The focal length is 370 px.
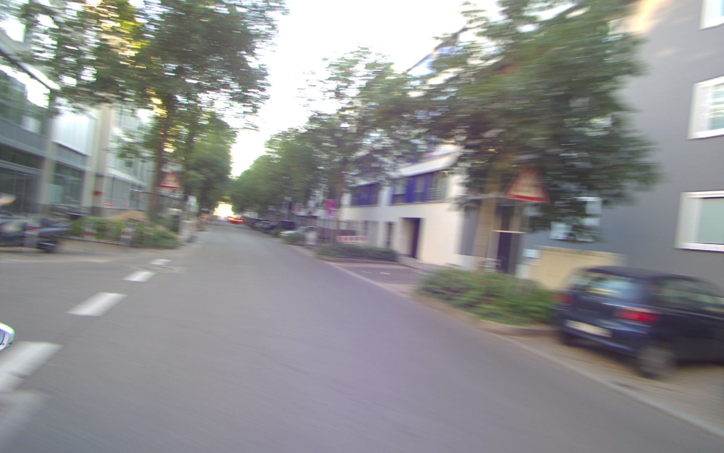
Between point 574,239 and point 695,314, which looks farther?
point 574,239

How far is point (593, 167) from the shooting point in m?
7.43

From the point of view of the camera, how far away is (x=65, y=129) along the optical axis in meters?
20.9

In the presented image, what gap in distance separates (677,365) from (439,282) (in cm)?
454

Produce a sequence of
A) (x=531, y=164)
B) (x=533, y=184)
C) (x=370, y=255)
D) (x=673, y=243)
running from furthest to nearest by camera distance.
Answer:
(x=370, y=255)
(x=673, y=243)
(x=533, y=184)
(x=531, y=164)

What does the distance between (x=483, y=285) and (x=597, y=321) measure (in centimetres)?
266

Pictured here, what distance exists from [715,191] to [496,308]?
6.88 meters

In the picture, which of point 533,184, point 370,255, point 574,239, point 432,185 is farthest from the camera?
point 432,185

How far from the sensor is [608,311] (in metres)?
5.71

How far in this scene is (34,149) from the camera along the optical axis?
1807 centimetres

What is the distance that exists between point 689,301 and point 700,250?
5.59 meters

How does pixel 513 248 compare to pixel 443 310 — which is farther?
pixel 513 248

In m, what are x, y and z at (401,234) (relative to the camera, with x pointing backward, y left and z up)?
(-26.12, -2.61, 0.13)

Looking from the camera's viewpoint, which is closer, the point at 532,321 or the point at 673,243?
the point at 532,321

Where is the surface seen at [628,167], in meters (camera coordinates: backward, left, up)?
(-7.07, -5.04, 1.26)

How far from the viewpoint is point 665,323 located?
5438 mm

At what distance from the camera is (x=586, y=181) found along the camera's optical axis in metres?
9.19

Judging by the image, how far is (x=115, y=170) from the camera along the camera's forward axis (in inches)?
1217

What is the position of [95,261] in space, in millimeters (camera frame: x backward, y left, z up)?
(-10155, 7303, -648)

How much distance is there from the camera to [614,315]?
5.63 meters

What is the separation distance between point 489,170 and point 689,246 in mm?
5581

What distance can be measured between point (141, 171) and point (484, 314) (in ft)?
143

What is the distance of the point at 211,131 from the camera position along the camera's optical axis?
22.5 m
